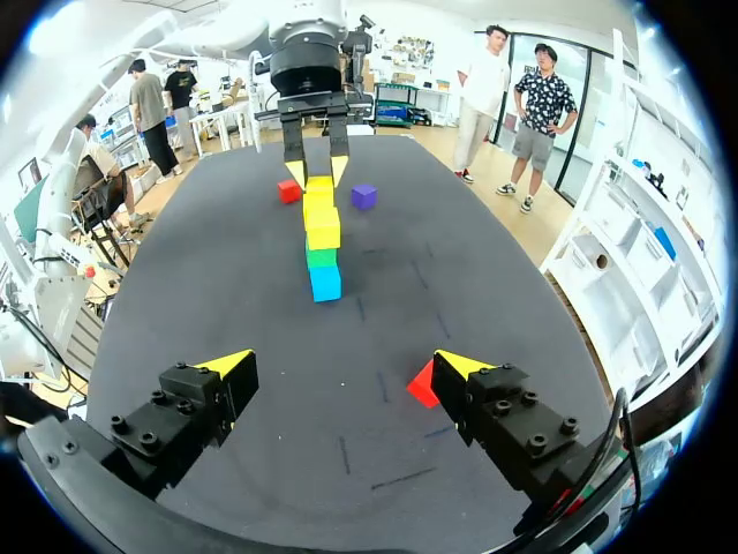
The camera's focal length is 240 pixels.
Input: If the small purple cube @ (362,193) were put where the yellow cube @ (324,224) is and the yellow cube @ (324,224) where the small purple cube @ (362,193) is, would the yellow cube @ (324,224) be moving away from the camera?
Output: Yes
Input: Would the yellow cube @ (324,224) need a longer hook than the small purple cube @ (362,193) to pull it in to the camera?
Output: No
